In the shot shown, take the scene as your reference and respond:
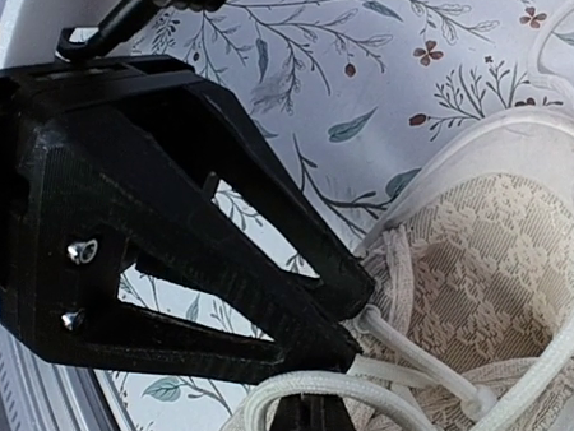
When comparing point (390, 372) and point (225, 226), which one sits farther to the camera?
point (390, 372)

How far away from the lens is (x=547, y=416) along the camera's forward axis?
95 millimetres

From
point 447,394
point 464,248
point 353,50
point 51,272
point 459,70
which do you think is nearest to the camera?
point 51,272

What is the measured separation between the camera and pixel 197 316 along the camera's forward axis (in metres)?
0.228

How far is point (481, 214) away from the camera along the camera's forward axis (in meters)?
0.118

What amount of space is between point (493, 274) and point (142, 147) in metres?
0.104

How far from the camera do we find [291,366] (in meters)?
0.095

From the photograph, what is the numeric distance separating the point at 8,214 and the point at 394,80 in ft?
0.572

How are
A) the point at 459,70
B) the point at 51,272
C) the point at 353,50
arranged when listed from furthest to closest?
the point at 353,50 > the point at 459,70 > the point at 51,272

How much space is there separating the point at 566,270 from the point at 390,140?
10.9 centimetres

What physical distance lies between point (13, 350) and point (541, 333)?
41.2 cm

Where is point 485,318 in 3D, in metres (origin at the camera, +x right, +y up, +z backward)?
(0.061, -0.033, -0.123)

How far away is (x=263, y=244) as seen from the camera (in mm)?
216

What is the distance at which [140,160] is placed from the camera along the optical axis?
8.3 centimetres

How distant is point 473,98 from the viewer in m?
0.173

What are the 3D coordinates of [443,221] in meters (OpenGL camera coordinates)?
(0.046, -0.002, -0.124)

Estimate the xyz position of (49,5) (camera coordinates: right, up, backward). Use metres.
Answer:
(-0.060, 0.051, -0.088)

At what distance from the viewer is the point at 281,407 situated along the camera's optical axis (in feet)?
0.277

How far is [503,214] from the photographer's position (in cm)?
11.4

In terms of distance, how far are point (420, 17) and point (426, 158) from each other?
0.258 ft

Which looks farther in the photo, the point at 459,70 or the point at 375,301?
the point at 459,70

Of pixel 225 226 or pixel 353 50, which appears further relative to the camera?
pixel 353 50

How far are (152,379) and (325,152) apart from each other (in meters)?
0.163
